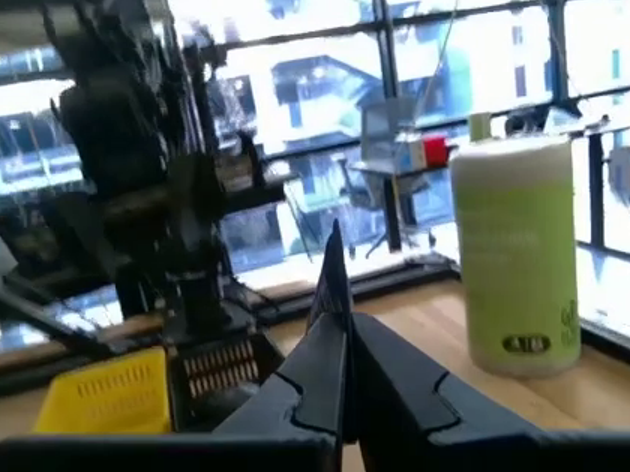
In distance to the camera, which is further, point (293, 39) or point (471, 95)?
point (471, 95)

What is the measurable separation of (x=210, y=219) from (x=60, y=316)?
0.397 metres

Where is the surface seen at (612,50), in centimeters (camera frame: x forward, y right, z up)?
(398.6, 241.1, 150.8)

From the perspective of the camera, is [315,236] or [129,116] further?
[315,236]

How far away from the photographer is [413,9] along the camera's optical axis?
361.3 centimetres

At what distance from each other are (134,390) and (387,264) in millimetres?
441

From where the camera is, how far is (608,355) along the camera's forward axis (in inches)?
18.22

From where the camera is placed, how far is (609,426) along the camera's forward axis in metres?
0.371

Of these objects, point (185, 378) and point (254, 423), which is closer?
point (254, 423)

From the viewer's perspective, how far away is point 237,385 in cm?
44.1

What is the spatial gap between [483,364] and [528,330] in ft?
0.201

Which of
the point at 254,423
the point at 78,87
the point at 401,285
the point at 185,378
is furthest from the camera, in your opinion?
the point at 401,285

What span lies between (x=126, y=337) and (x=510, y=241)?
1.696 ft

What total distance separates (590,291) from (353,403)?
8.983 ft

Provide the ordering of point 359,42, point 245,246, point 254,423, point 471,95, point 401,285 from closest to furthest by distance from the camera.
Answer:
point 254,423
point 401,285
point 245,246
point 359,42
point 471,95

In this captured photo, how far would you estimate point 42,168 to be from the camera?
10.520 feet

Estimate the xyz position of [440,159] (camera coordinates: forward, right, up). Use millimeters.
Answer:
(2323, 592, 362)

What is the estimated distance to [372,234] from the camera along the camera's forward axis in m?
3.680

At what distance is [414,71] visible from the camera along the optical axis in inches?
146.32

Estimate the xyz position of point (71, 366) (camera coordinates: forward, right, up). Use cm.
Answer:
(60.9, -31.3, -16.7)

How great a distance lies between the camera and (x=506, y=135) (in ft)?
8.686

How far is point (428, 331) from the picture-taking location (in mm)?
577

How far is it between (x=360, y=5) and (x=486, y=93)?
1.208 metres
